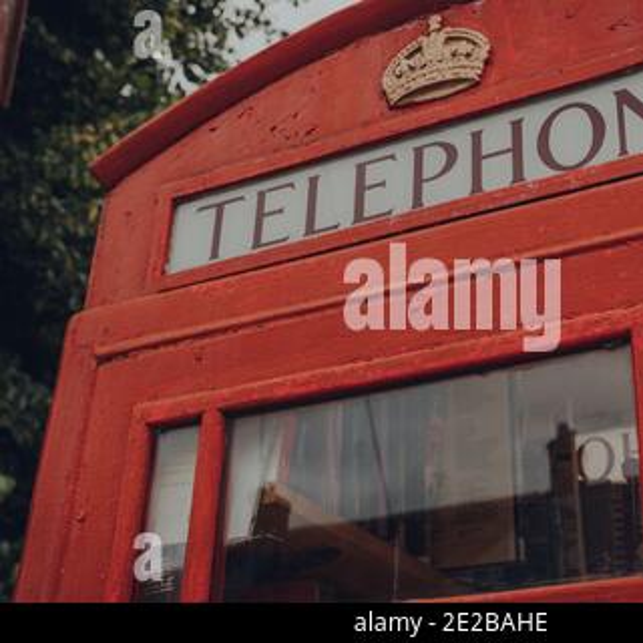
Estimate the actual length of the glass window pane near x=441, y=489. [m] 0.39
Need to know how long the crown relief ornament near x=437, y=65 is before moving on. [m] 0.12
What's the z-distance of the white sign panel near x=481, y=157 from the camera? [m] 1.58
